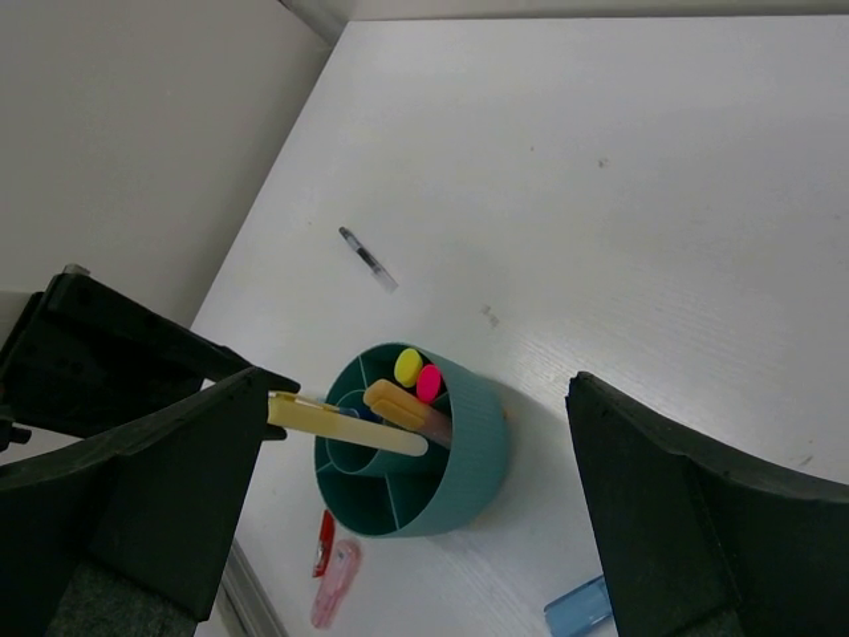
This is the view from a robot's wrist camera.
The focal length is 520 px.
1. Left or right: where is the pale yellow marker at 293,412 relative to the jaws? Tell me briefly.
Should be left.
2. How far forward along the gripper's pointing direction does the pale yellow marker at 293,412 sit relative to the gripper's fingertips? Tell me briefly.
About 5.7 cm.
